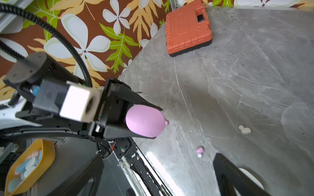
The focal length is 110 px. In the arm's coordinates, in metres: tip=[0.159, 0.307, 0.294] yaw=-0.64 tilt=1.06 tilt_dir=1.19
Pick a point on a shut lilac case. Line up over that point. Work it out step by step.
Shut lilac case: at (144, 120)
Where the gripper would land: (197, 164)
Gap right in the picture ≈ -0.033 m
Gap up in the picture ≈ 0.049 m
Picture right, in the arm's axes = (cos(yaw), sin(yaw)) = (cos(-0.64), sin(-0.64)) = (0.802, -0.597)
Picture up, in the arm's axes = (-sin(yaw), cos(yaw)) = (0.597, 0.802)
Move = gap right × picture right + gap up × picture up = -0.033 × (0.802, -0.597) + 0.049 × (0.597, 0.802) = (0.003, 0.059) m
New position = tip + move = (0.159, 0.307) + (0.003, 0.059) = (0.162, 0.366) m
Distance to move = √(0.003² + 0.059²) = 0.059 m
Already lined up (within 0.02 m)? 0.059 ≥ 0.02, so no
